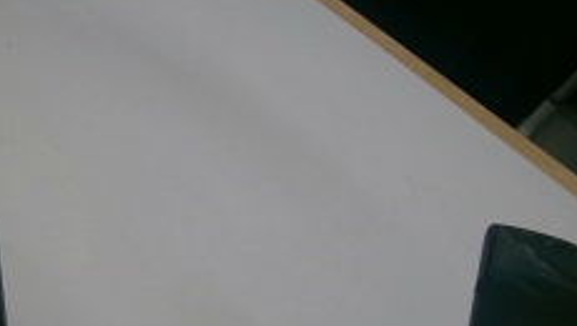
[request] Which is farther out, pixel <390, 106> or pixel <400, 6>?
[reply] pixel <400, 6>
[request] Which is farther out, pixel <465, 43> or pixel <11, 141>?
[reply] pixel <465, 43>
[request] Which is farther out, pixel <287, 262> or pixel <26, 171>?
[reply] pixel <287, 262>
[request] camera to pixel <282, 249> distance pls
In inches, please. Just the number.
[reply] 9.1
